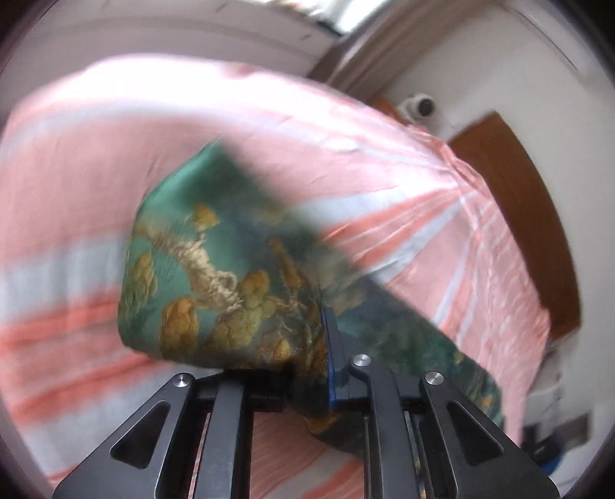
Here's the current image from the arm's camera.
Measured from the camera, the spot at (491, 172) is one hundred thirteen centimetres away.
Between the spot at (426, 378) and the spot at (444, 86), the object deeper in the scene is the spot at (444, 86).
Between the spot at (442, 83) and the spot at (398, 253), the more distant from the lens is the spot at (442, 83).
